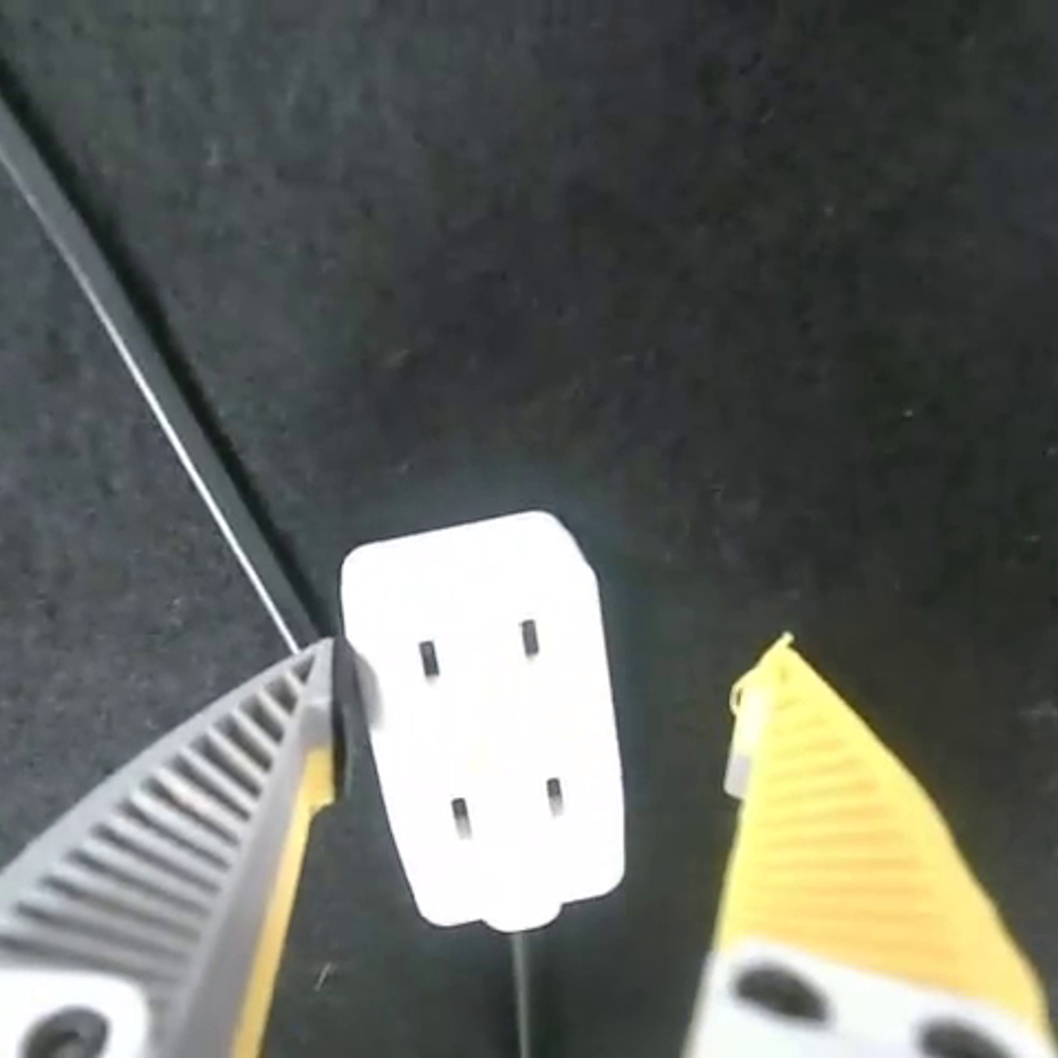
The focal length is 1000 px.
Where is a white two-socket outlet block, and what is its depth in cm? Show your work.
Location: (474, 633)
Opposite edges: (374, 751), (612, 704)
Size in pixels = √((612 - 374)² + (751 - 704)²) = 243 px
Actual size ≈ 2.9 cm
Depth = focal length × actual size / size in pixels = 1000 × 2.9 / 243 = 11.9 cm
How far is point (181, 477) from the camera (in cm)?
13.3
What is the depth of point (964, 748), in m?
0.15
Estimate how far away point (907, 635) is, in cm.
14.4
